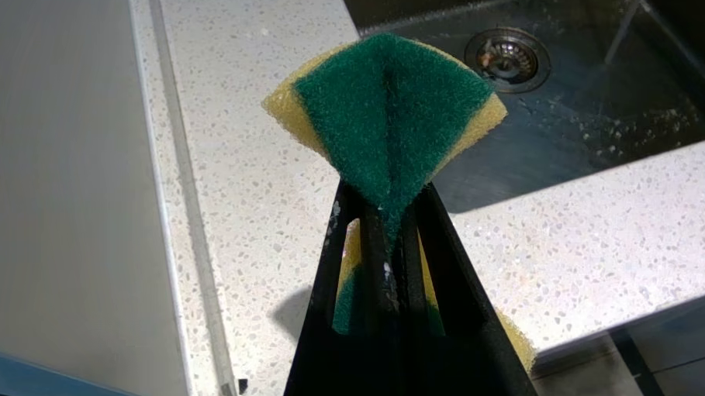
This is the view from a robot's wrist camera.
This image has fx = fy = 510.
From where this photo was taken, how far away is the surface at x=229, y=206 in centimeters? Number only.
34.6
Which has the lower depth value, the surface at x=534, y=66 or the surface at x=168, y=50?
surface at x=168, y=50
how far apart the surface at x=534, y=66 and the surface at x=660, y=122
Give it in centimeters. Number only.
17.2
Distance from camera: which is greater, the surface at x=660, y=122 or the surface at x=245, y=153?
surface at x=660, y=122
